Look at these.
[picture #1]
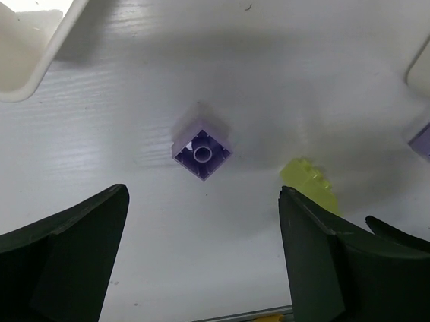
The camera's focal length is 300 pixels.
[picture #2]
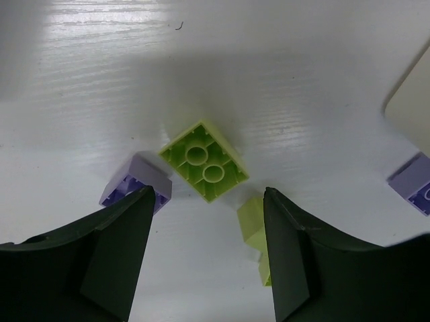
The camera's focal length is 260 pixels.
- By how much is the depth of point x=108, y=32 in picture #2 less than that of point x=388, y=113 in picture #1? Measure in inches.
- 4.4 inches
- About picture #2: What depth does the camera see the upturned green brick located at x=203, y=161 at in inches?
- 6.0 inches
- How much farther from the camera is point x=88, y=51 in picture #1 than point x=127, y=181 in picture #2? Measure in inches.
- 1.3 inches
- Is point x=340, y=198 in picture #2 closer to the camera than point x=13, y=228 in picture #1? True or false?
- True
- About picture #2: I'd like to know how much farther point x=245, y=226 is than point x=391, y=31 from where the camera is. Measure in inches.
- 1.6 inches
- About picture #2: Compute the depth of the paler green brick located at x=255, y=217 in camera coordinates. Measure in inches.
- 7.2 inches
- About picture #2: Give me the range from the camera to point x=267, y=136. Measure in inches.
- 6.7 inches
